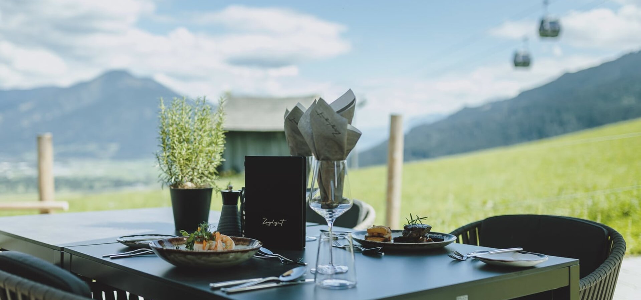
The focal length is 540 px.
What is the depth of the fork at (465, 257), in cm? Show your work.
Edge pixels: (447, 254), (521, 251)
Actual span: about 21.8 cm
Apparent span = sqrt((521 - 447)^2 + (254 - 251)^2) = 74 px
Distance = focal length * actual span / apparent span = 540 * 21.8 / 74 = 159.1 cm
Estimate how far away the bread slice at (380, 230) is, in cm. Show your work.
Edge pixels: (366, 230), (391, 231)
Actual span: about 8.2 cm
Apparent span = sqrt((391 - 366)^2 + (231 - 230)^2) = 25 px
Distance = focal length * actual span / apparent span = 540 * 8.2 / 25 = 177.1 cm
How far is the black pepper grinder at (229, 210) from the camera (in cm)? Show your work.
Edge pixels: (229, 184), (229, 236)
Actual span: about 18.7 cm
Apparent span = 236 - 184 = 52 px
Distance = focal length * actual span / apparent span = 540 * 18.7 / 52 = 194.2 cm
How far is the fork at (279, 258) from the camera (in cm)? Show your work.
Edge pixels: (256, 254), (306, 265)
Actual span: about 14.2 cm
Apparent span = sqrt((306 - 256)^2 + (265 - 254)^2) = 51 px
Distance = focal length * actual span / apparent span = 540 * 14.2 / 51 = 150.4 cm
